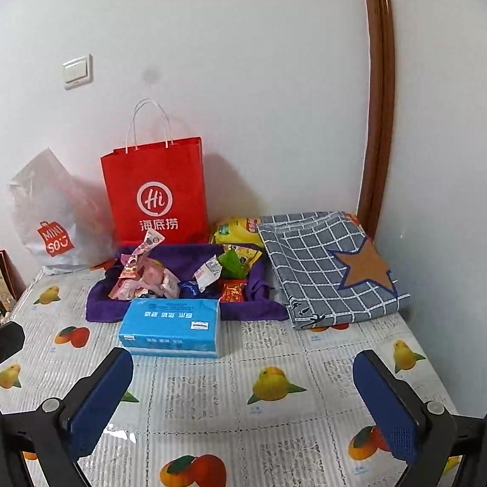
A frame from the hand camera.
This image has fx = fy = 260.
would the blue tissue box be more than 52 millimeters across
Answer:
yes
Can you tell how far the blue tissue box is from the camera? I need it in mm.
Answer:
375 millimeters
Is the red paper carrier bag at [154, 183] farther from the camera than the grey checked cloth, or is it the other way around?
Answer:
the grey checked cloth
